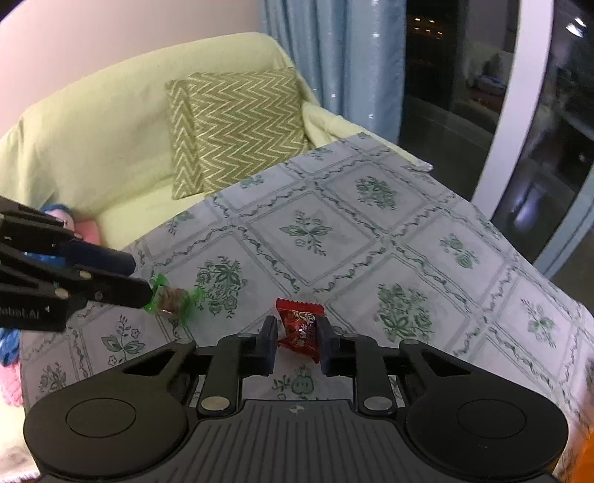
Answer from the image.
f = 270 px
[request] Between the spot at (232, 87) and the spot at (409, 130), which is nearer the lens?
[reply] spot at (232, 87)
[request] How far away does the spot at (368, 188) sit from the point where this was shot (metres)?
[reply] 0.273
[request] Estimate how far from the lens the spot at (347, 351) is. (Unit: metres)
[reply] 0.094
